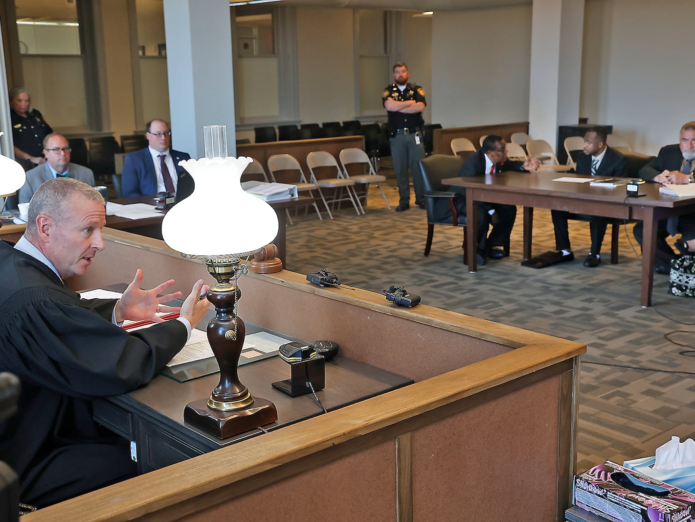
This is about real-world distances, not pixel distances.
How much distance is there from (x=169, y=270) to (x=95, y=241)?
1.08 m

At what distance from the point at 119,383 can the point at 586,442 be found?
2152 mm

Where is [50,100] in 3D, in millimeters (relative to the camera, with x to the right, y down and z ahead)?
(-4763, -2573, 12211)

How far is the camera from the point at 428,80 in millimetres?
16935

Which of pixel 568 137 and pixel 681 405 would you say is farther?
pixel 568 137

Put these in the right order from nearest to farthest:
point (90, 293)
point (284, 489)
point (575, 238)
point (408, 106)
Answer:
1. point (284, 489)
2. point (90, 293)
3. point (575, 238)
4. point (408, 106)

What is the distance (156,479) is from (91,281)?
291 cm

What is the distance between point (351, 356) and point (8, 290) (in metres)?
1.12

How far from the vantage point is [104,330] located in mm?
2164

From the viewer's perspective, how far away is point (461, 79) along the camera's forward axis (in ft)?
48.5

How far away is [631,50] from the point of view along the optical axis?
12948 millimetres

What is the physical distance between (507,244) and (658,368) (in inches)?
125

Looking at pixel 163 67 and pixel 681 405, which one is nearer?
pixel 681 405

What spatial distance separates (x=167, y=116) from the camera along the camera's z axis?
13641mm

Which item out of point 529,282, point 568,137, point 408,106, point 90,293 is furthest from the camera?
point 568,137

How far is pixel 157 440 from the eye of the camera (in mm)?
2090

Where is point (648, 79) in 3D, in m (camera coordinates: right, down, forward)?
(4.99, -3.02, 12.81)

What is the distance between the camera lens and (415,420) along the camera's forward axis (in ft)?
5.73

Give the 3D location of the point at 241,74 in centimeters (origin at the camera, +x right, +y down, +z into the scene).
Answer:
(-194, -340, 1396)

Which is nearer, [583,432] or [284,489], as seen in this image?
[284,489]

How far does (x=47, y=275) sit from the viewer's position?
91.8 inches

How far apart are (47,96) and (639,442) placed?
36.8ft

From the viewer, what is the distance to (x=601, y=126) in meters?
13.0
